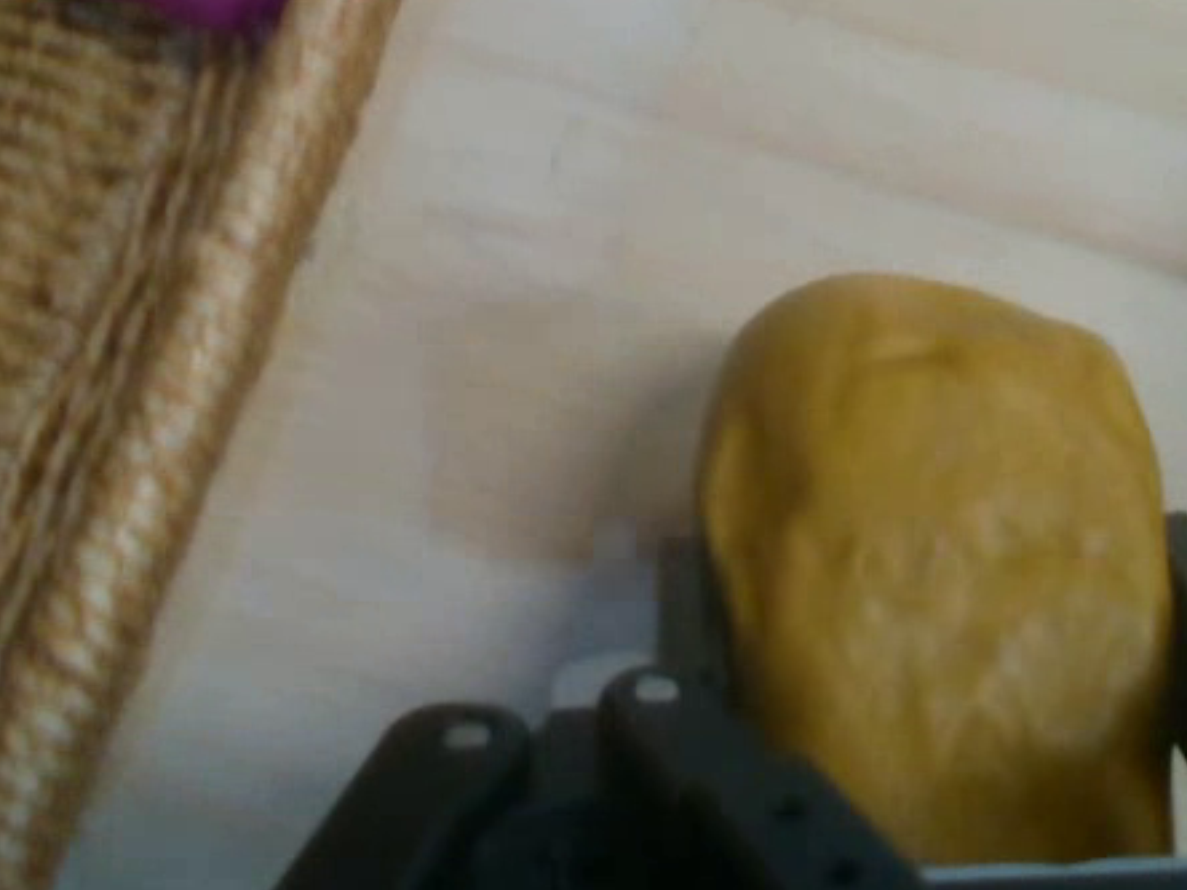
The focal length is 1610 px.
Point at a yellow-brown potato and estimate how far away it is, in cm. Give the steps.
Position in the image: (931, 479)
Edge pixels: (717, 569), (1166, 569)
Size in the image = 1166 − 717 = 449 px
Actual size ≈ 4.4 cm
Depth = focal length × actual size / size in the image = 1610 × 4.4 / 449 = 15.8 cm
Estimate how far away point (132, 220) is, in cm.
24.4
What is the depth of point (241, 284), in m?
0.176
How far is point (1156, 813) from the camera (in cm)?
15.4
